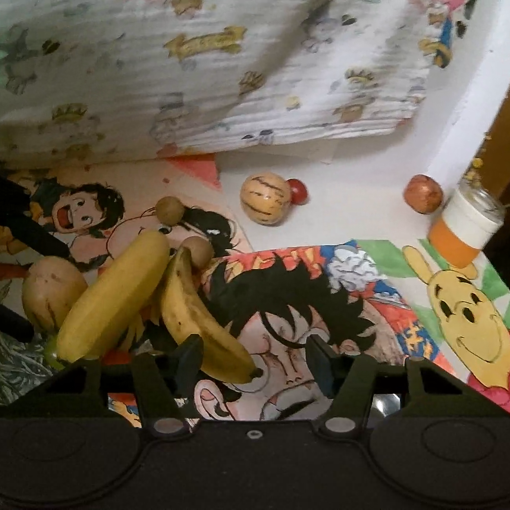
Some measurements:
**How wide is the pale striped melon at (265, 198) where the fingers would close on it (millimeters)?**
51 mm.

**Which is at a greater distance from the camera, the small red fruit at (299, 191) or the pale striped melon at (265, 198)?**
The small red fruit.

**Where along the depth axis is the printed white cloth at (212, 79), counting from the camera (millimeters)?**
237 mm.

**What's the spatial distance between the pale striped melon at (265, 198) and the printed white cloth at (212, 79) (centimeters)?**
13.2 cm.

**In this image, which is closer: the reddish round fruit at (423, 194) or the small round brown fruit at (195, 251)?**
The small round brown fruit.

